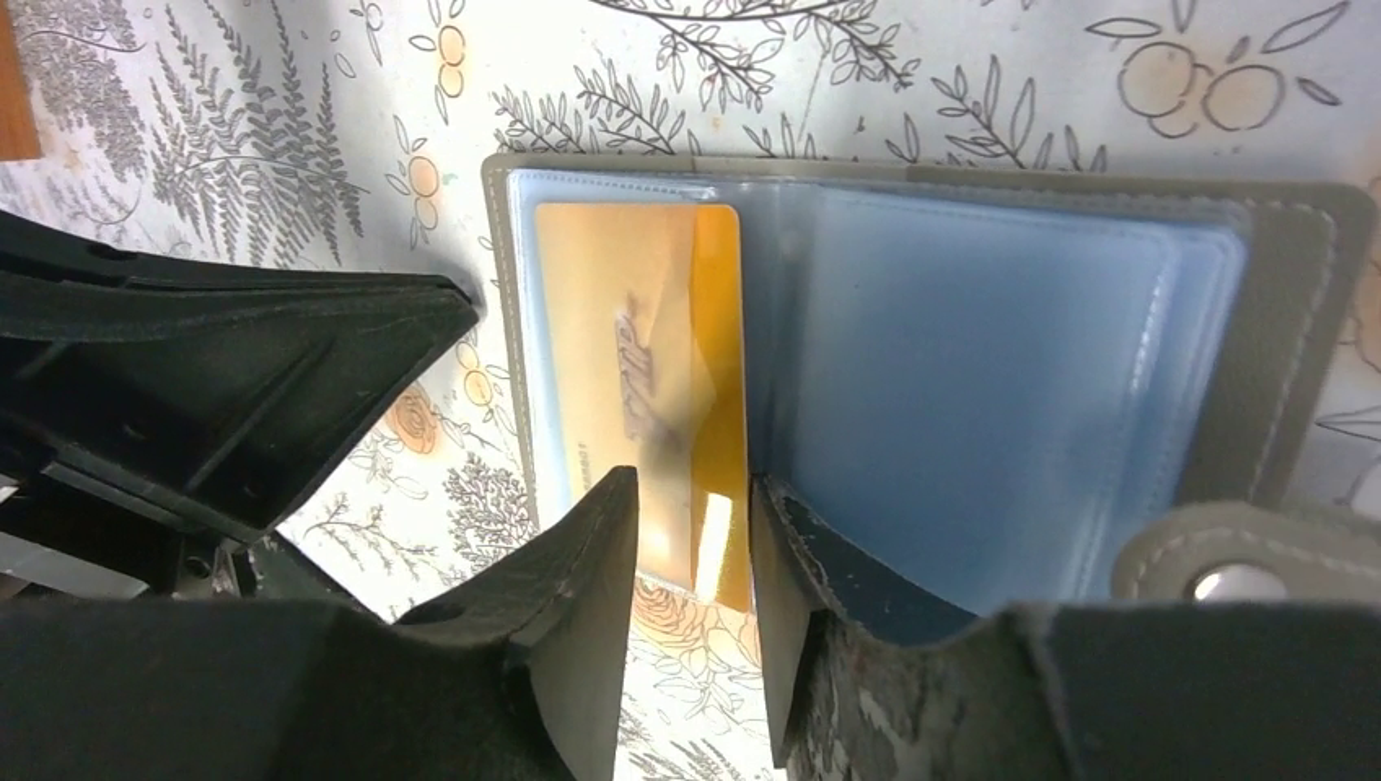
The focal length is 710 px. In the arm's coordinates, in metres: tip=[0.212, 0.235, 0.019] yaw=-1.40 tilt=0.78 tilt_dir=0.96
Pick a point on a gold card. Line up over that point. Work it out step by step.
Gold card: at (640, 259)
Spot straight below the gripper: (693, 484)
Error right in the image ≈ -0.012 m
Error up in the image ≈ 0.047 m
Image right, in the arm's axes = (cos(yaw), sin(yaw)) = (cos(-1.40), sin(-1.40)) = (0.170, -0.985)
Image up, in the arm's axes = (-sin(yaw), cos(yaw)) = (0.985, 0.170)
Move = error right * image right + error up * image up = -0.012 * (0.170, -0.985) + 0.047 * (0.985, 0.170) = (0.044, 0.020) m
New position = tip + move = (0.212, 0.235) + (0.044, 0.020) = (0.256, 0.255) m
Distance to move = sqrt(0.044^2 + 0.020^2) = 0.048 m
Already lined up (within 0.02 m)? 0.048 >= 0.02, so no
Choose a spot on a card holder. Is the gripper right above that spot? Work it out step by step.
Card holder: at (1003, 321)
Spot straight below the gripper: (693, 484)
Error right in the image ≈ 0.055 m
Error up in the image ≈ 0.040 m
Image right, in the arm's axes = (cos(yaw), sin(yaw)) = (cos(-1.40), sin(-1.40)) = (0.170, -0.985)
Image up, in the arm's axes = (-sin(yaw), cos(yaw)) = (0.985, 0.170)
Move = error right * image right + error up * image up = 0.055 * (0.170, -0.985) + 0.040 * (0.985, 0.170) = (0.049, -0.047) m
New position = tip + move = (0.212, 0.235) + (0.049, -0.047) = (0.261, 0.188) m
Distance to move = sqrt(0.049^2 + (-0.047)^2) = 0.068 m
Lined up (within 0.02 m)? 0.068 >= 0.02, so no
